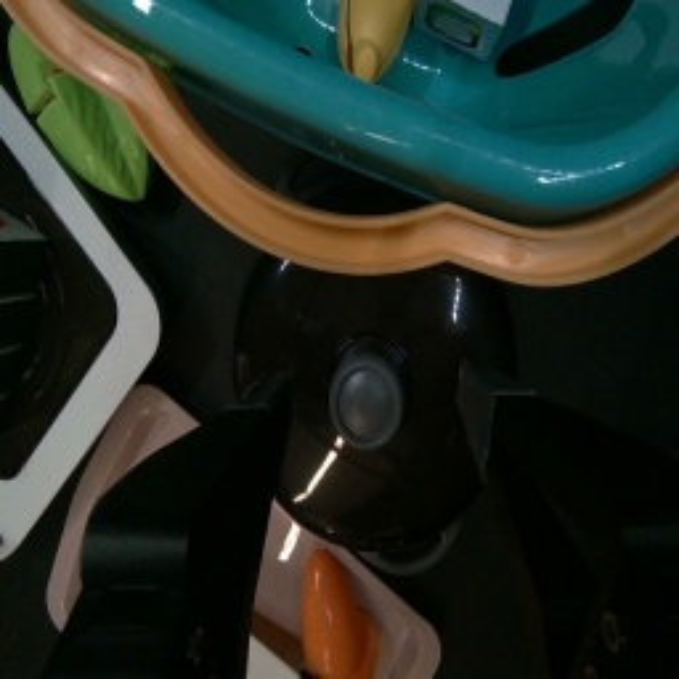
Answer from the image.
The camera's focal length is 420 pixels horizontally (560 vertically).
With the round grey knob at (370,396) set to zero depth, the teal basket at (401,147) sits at -5.2 cm.
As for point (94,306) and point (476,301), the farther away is point (94,306).
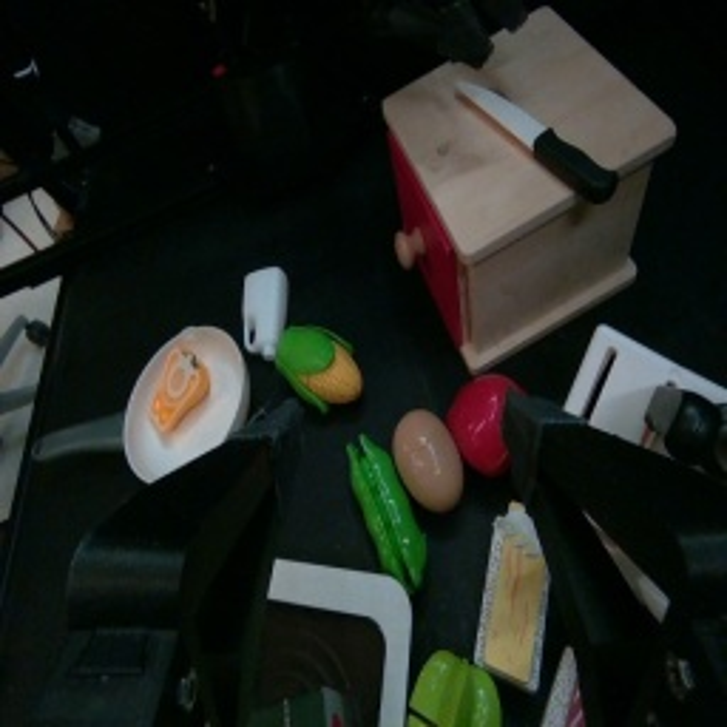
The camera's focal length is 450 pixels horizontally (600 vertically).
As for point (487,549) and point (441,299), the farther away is point (441,299).
